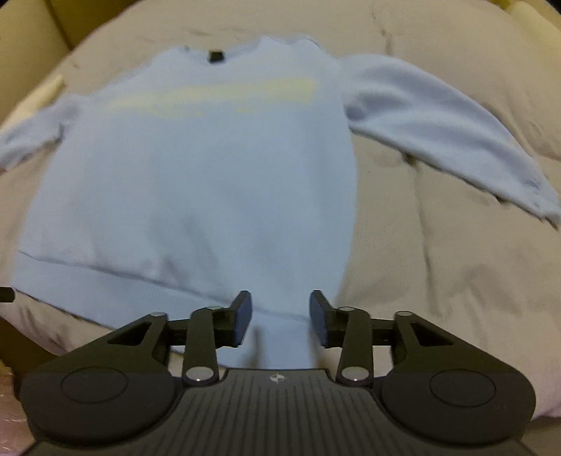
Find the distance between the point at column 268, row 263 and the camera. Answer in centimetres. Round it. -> Its depth is about 20 centimetres.
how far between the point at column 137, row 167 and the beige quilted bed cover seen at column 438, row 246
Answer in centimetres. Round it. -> I'd say 31 centimetres.
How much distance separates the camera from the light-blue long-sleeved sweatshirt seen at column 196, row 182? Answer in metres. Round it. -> Maybe 0.24 metres.
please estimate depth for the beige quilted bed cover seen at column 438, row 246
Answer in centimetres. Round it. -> About 21 centimetres from the camera.
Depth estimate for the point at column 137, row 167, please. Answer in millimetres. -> I'd estimate 249 millimetres.
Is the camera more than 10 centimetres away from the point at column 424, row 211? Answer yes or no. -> Yes.
